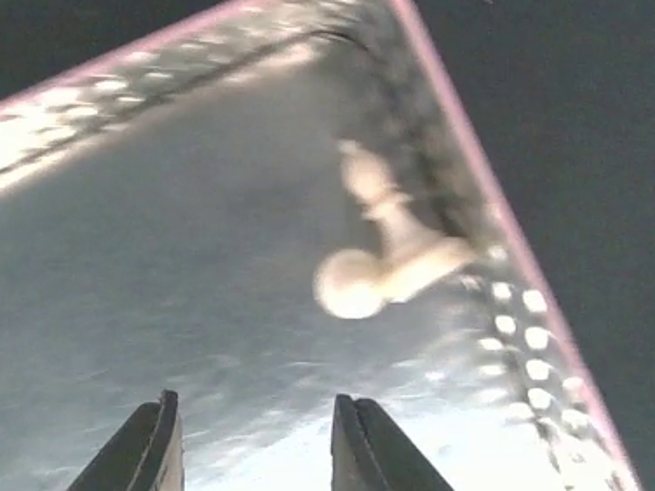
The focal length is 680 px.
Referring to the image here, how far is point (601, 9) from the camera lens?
0.552 feet

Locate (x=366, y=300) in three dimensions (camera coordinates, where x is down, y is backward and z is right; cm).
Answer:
(1.3, -16.5, 0.9)

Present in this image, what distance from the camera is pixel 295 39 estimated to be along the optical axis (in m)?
0.155

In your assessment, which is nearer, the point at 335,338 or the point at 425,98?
the point at 425,98

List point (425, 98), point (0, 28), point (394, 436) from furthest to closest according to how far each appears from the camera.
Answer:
1. point (0, 28)
2. point (425, 98)
3. point (394, 436)

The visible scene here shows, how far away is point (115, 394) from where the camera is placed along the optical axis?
162 mm

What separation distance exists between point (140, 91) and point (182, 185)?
2.7 cm

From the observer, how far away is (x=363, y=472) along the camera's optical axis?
0.075 metres

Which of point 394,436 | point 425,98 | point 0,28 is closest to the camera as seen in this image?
point 394,436

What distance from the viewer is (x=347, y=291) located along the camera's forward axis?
0.165m

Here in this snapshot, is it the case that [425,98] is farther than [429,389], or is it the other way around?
[429,389]

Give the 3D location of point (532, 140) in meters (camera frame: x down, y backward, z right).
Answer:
(-0.025, -0.168, 0.048)

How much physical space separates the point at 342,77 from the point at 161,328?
0.243 ft

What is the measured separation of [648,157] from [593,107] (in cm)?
1.8

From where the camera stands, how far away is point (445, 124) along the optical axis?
0.414 ft

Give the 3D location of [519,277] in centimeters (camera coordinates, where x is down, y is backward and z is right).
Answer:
(0.6, -12.8, 3.4)

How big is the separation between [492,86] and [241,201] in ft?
0.216

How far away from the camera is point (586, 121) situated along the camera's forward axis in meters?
0.169

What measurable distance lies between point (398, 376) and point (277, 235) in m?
0.044

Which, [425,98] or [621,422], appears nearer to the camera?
[425,98]

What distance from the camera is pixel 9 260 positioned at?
0.158 metres

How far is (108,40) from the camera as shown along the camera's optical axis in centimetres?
16.0

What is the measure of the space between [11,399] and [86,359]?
0.021 metres
